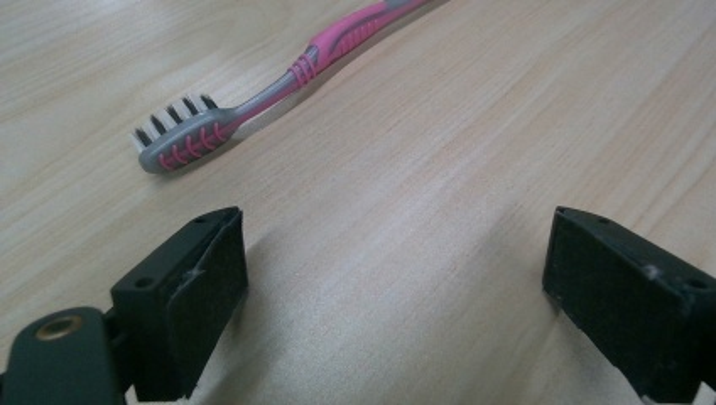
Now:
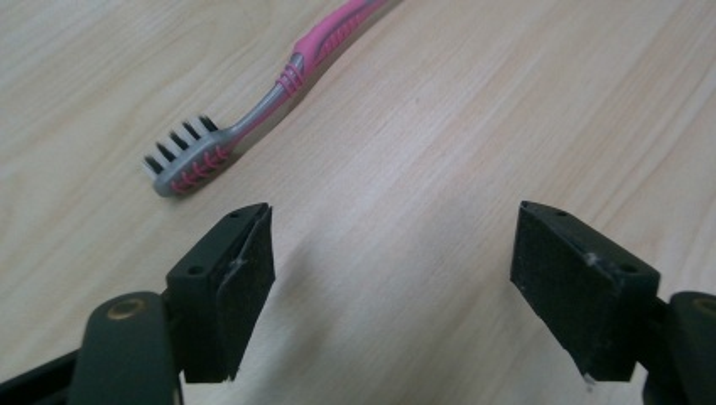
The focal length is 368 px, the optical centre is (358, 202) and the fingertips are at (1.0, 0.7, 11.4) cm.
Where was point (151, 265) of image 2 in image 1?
[119, 246]
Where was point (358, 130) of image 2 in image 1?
[369, 127]
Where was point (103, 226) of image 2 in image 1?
[75, 201]
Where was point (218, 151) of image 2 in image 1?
[216, 129]
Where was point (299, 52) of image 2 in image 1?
[315, 45]
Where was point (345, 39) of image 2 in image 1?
[362, 42]
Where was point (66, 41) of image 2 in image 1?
[80, 26]
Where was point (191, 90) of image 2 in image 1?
[198, 77]
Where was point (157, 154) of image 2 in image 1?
[149, 127]
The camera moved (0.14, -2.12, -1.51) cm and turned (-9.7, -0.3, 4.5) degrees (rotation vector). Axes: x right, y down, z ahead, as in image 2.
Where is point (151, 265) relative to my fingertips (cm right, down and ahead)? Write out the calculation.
In image 1: (119, 246)
Lens distortion: small
Without the rotation = (119, 246) rotated by (9.7, 0.3, -4.5) degrees = (126, 202)
Shift in y = 202 − 265 = -63 px
Pixels from centre = 202 − 202 = 0 px
Depth = (focal length × move down − pixels from centre × move ahead) / shift = (368 × (-2.12) − 0 × (-1.51)) / (-63) = (-780.16 − 0) / (-63) = -780.16 / (-63) = 12.4 cm
Right of the camera = (x − centre x) × depth / focal length = (151 − 358) × 12.4 / 368 = -7.0 cm
Down from the camera = (y − centre y) × depth / focal length = (265 − 202) × 12.4 / 368 = 2.1 cm
Offset = (right, down, depth) − fingertips = (-7.0, 2.1, 12.4) − (1.0, 0.7, 11.4) = (-8.0, 1.4, 1.0) cm
Between the fingers? no
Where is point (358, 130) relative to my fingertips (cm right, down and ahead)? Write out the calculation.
In image 1: (369, 127)
Lens distortion: small
Without the rotation = (369, 127) rotated by (9.7, 0.3, -4.5) degrees = (363, 58)
Shift in y = 58 − 130 = -72 px
Pixels from centre = 58 − 202 = -144 px
Depth = (focal length × move down − pixels from centre × move ahead) / shift = (368 × (-2.12) − (-144) × (-1.51)) / (-72) = (-780.16 − 217.44) / (-72) = -997.6 / (-72) = 13.9 cm
Right of the camera = (x − centre x) × depth / focal length = (358 − 358) × 13.9 / 368 = 0.0 cm
Down from the camera = (y − centre y) × depth / focal length = (130 − 202) × 13.9 / 368 = -2.7 cm
Offset = (right, down, depth) − fingertips = (0.0, -2.7, 13.9) − (1.0, 0.7, 11.4) = (-1.0, -3.4, 2.5) cm
Between the fingers? no
